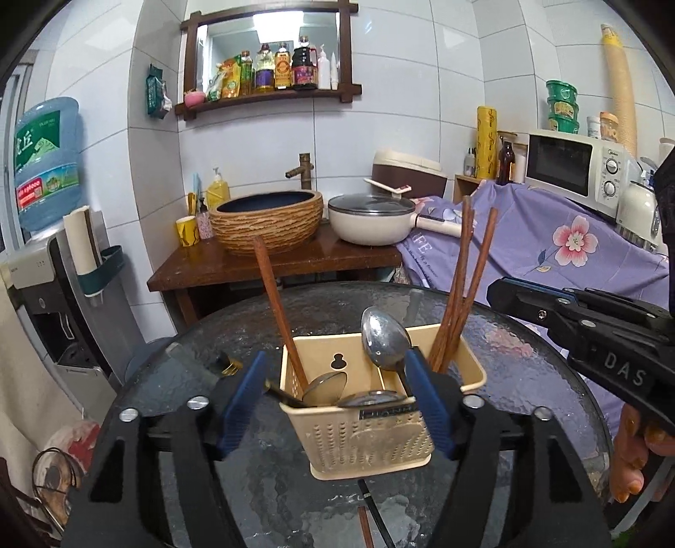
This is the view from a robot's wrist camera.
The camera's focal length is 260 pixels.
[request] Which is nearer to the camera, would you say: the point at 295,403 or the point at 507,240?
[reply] point at 295,403
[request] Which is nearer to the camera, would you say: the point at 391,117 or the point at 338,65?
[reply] point at 338,65
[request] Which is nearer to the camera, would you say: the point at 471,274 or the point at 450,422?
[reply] point at 450,422
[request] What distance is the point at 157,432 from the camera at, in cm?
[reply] 5.4
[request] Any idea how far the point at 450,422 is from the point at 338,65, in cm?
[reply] 119.0
